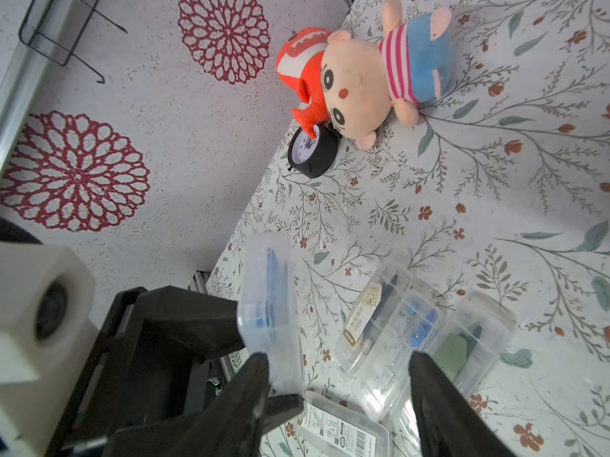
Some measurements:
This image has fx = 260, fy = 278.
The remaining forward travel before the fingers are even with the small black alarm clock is 35.7 cm.
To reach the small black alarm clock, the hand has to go left.
